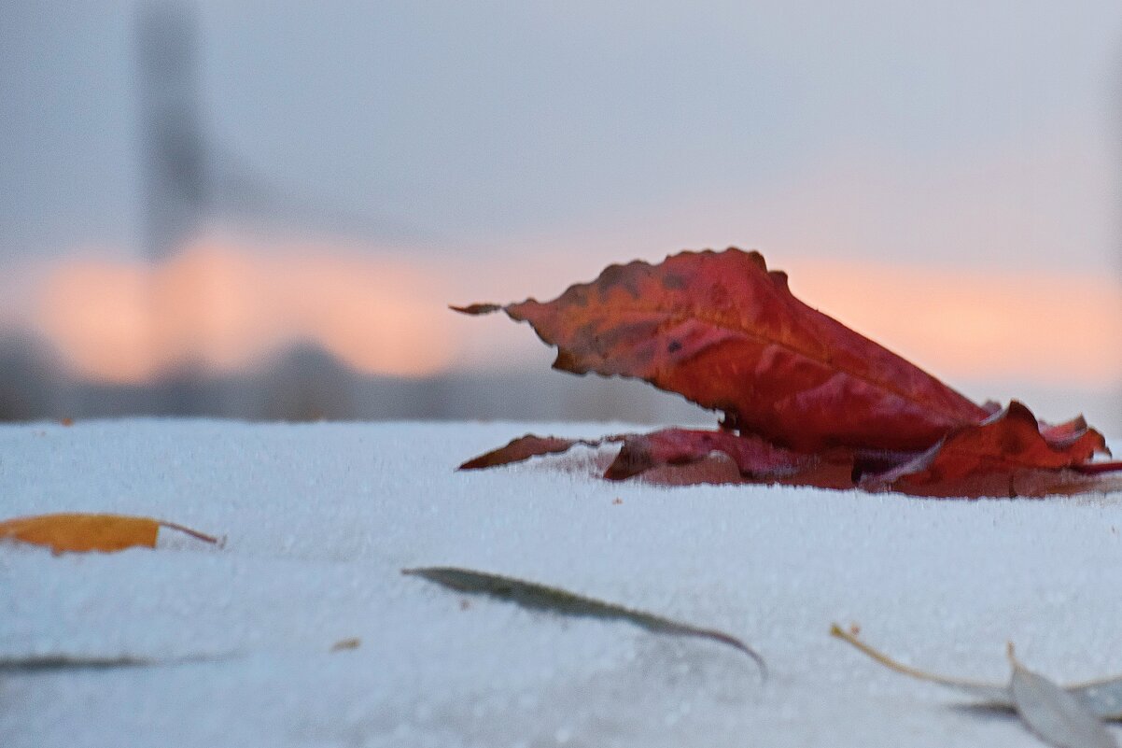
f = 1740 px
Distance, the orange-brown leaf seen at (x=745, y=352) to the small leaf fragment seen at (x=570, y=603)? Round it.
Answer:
Roughly 9 centimetres.
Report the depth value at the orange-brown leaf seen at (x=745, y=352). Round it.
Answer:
That's 28 centimetres.
